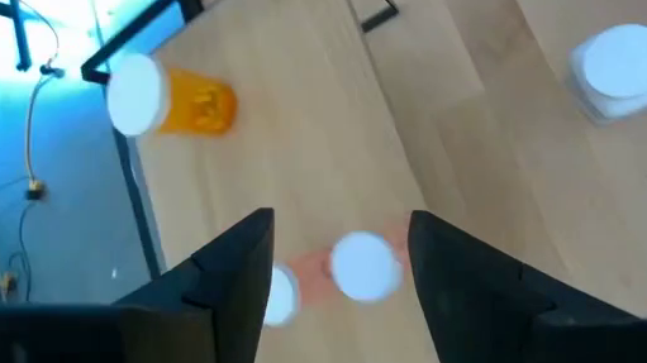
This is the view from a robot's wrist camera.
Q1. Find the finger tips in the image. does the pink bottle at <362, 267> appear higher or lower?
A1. lower

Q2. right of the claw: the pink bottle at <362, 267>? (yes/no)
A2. yes

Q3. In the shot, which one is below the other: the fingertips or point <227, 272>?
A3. point <227, 272>

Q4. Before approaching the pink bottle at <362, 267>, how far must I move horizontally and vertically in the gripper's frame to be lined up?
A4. right by 11 mm, then down by 38 mm

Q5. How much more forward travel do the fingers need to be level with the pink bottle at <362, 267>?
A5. about 38 mm

